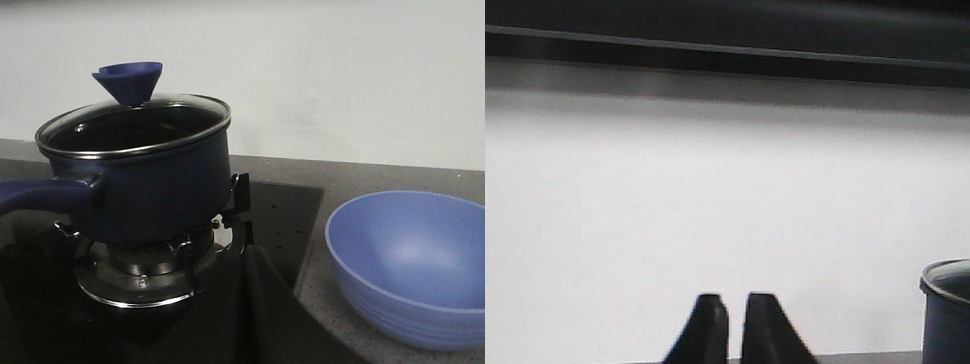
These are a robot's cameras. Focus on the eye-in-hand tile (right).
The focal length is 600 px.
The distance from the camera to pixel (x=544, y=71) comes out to 22.7 inches.
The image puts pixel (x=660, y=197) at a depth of 24.4 inches.
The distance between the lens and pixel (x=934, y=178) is 26.8 inches.
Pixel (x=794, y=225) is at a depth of 25.8 inches.
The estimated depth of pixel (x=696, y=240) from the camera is 24.9 inches.
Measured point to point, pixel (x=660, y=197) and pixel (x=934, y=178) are 12.3 inches apart.
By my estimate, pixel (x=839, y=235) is 26.2 inches from the camera.
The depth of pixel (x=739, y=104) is 24.5 inches.
